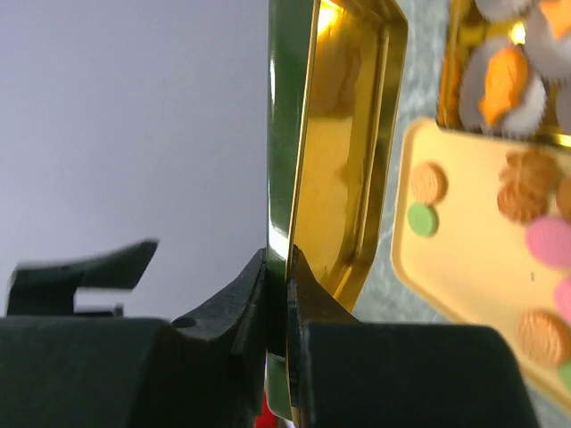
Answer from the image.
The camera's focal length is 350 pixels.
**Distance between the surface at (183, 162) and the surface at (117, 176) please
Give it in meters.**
Looks like 0.128m.

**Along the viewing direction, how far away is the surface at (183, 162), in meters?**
0.721m.

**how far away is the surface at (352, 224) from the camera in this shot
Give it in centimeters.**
Its depth is about 21.5cm.

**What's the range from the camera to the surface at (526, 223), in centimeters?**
Approximately 30.5cm.

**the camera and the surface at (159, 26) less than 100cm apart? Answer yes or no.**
yes

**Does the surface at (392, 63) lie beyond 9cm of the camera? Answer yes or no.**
yes

